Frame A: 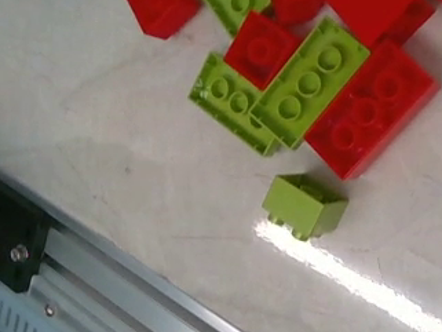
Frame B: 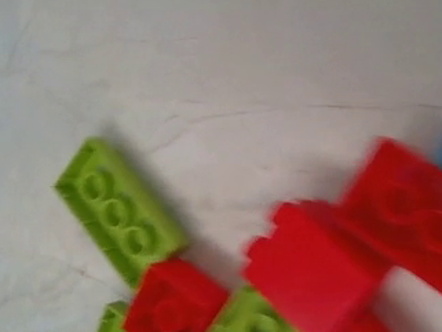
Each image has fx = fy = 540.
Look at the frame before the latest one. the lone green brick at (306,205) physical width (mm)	41
